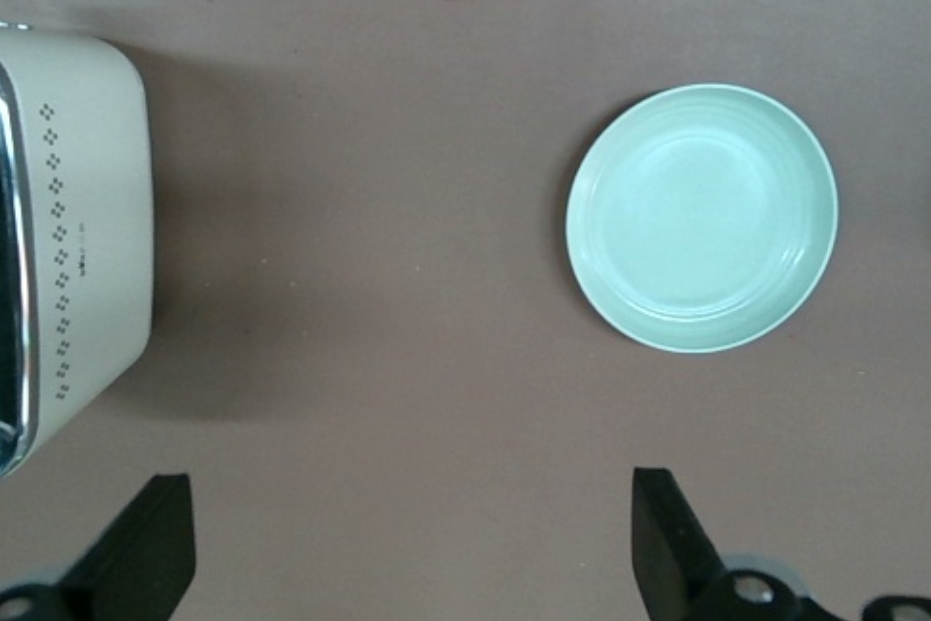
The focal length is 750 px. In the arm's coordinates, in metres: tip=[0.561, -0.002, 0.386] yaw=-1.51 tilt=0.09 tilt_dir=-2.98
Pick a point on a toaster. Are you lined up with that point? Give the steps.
Toaster: pixel (0, 146)
Going straight down, the gripper lands at: (444, 196)
Offset right in the image ≈ -0.213 m
Offset up in the image ≈ 0.061 m
Image right, in the arm's axes = (cos(yaw), sin(yaw)) = (cos(-1.51), sin(-1.51)) = (0.061, -0.998)
Image up, in the arm's axes = (-sin(yaw), cos(yaw)) = (0.998, 0.061)
Move = offset right × image right + offset up × image up = -0.213 × (0.061, -0.998) + 0.061 × (0.998, 0.061) = (0.048, 0.216) m
Goal = tip + move = (0.561, -0.002) + (0.048, 0.216) = (0.609, 0.214) m
Distance to move = √(0.048² + 0.216²) = 0.221 m
Lined up (within 0.02 m)? 0.221 ≥ 0.02, so no
